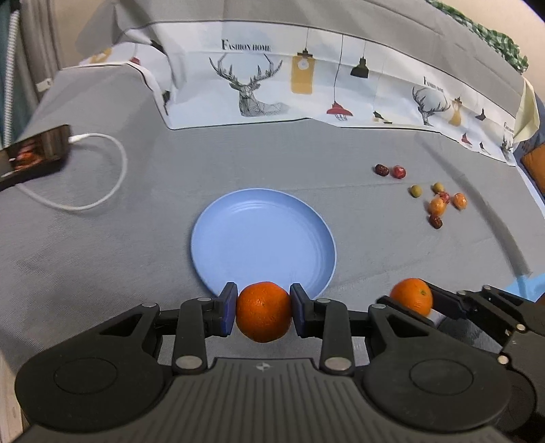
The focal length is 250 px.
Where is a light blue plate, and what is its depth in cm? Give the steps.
Position in the image: (262, 239)
Edge pixels: (190, 239), (335, 244)
Size in the image = √((335 − 190)² + (244 − 239)²) = 145 px
Real size ≈ 20.1 cm
Distance from the camera = focal length × real size / size in the image = 250 × 20.1 / 145 = 34.7 cm
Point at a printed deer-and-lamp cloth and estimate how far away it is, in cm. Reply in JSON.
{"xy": [307, 85], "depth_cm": 60.5}
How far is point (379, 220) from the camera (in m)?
0.43
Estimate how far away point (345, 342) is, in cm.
7.0
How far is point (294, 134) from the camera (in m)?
0.54
